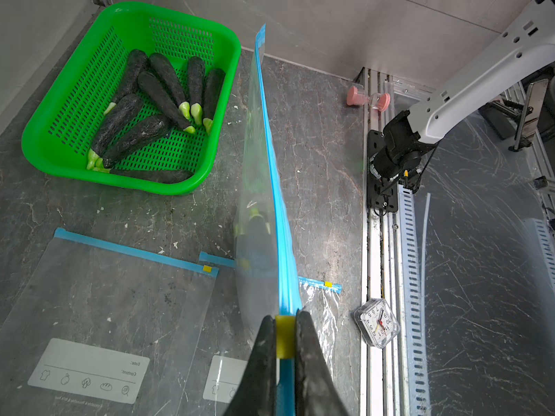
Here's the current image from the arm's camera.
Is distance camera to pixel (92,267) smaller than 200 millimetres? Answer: no
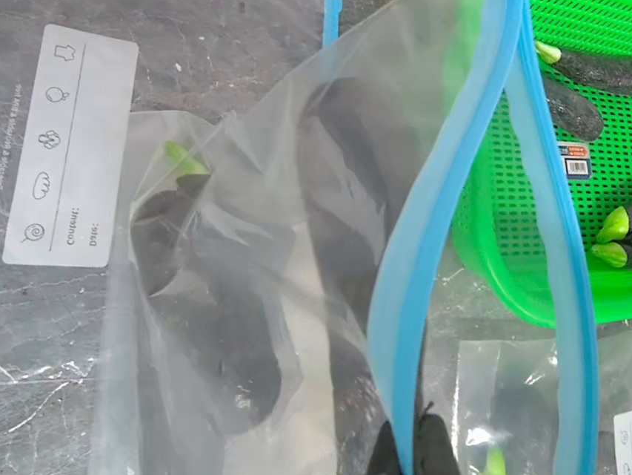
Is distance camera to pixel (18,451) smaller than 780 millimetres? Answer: yes
